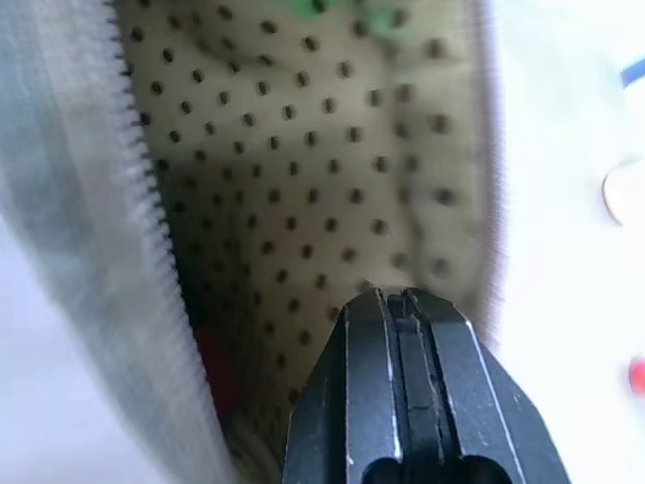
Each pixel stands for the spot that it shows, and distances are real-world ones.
Question: How far off is point 376,336 from point 435,434?
Answer: 17 mm

Question: Work out how far point 314,386 is from the camera's viewpoint.
Answer: 65 mm

Question: Which is closer to the camera if you compare point 358,238 and point 413,392?
Answer: point 413,392

Question: Point 435,434 — depth?
Answer: 58 mm

Question: I'd like the distance from the camera to point 376,336.
Answer: 70 mm

Question: Point 314,386 to point 358,238, how far?
Answer: 46 mm

Question: Measure point 486,379 to point 448,355, straight line.
Answer: 6 mm

